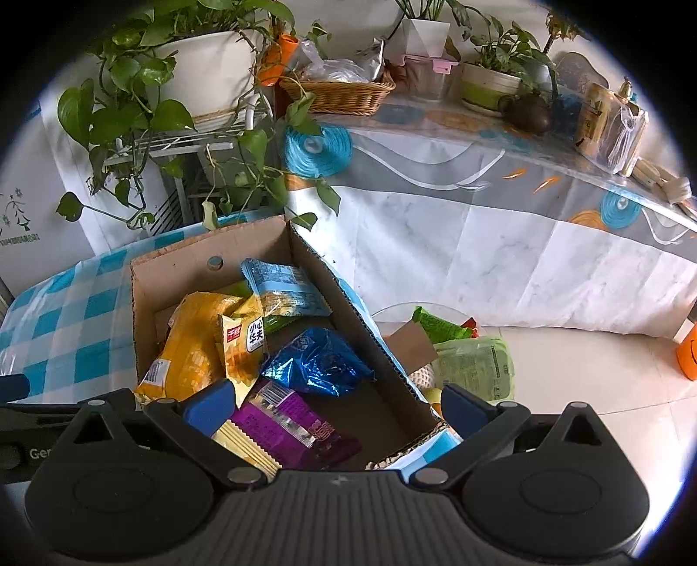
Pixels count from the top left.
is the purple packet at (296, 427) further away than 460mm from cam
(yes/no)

No.

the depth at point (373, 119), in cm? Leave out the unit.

46.9

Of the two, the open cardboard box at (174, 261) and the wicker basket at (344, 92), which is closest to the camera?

open cardboard box

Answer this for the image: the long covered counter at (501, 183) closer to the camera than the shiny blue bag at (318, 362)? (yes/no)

No.

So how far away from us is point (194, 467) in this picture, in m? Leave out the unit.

0.054

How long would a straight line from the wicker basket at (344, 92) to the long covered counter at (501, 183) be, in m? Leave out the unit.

0.291

